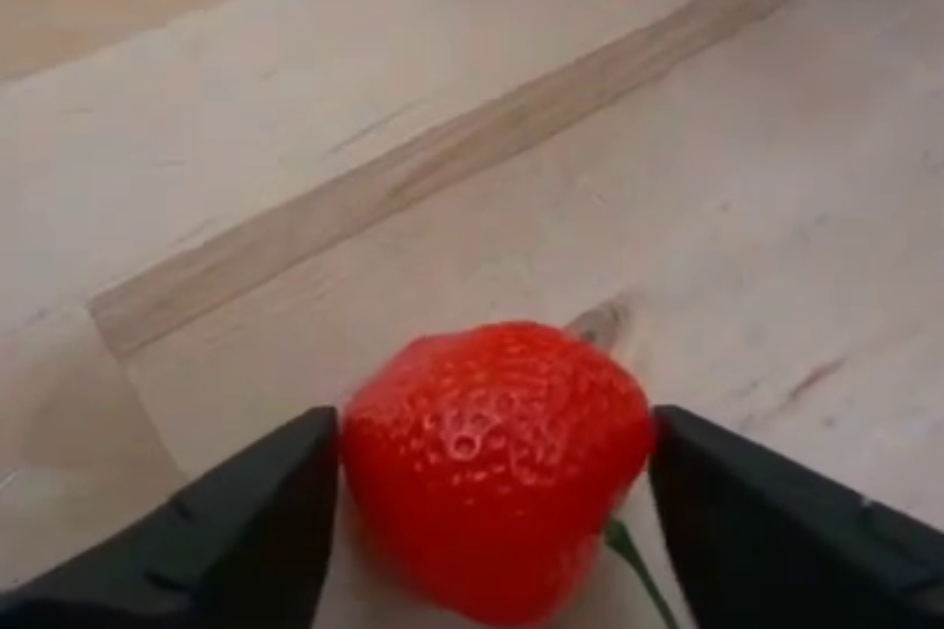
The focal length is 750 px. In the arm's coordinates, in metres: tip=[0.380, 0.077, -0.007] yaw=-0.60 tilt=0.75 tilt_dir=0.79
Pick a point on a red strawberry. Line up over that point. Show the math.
Red strawberry: at (496, 445)
Going straight down, the gripper lands at: (501, 433)
Offset right in the image ≈ -0.005 m
Offset up in the image ≈ -0.005 m
Image right, in the arm's axes = (cos(yaw), sin(yaw)) = (cos(-0.60), sin(-0.60)) = (0.825, -0.565)
Image up, in the arm's axes = (-sin(yaw), cos(yaw)) = (0.565, 0.825)
Move = offset right × image right + offset up × image up = -0.005 × (0.825, -0.565) + (-0.005) × (0.565, 0.825) = (-0.007, -0.001) m
Target = tip + move = (0.380, 0.077) + (-0.007, -0.001) = (0.373, 0.076) m
Length of the move = √((-0.007)² + (-0.001)²) = 0.007 m
Lined up already (within 0.02 m)? 0.007 < 0.02, so yes
